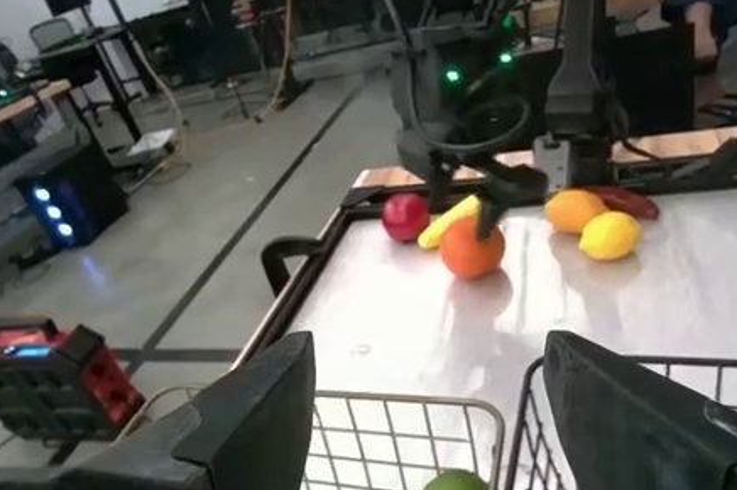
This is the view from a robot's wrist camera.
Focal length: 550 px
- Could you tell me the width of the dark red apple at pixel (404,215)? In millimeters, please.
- About 63 millimeters.
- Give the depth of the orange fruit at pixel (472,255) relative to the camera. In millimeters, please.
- About 631 millimeters.
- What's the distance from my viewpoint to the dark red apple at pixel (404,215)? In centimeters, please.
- About 75.1 centimeters.
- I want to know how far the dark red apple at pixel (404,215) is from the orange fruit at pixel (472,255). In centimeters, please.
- About 15.1 centimeters.
